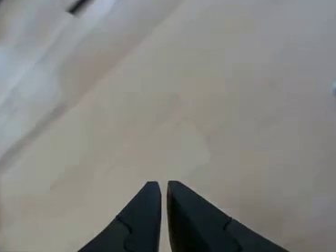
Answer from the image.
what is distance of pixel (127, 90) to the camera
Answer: 18.7 centimetres
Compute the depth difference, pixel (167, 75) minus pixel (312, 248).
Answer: 5.9 centimetres
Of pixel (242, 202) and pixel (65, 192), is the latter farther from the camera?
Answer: yep
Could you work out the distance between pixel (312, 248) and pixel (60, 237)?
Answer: 14.2 centimetres
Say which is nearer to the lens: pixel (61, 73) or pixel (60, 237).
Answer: pixel (60, 237)
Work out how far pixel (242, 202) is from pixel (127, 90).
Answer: 9.8 centimetres
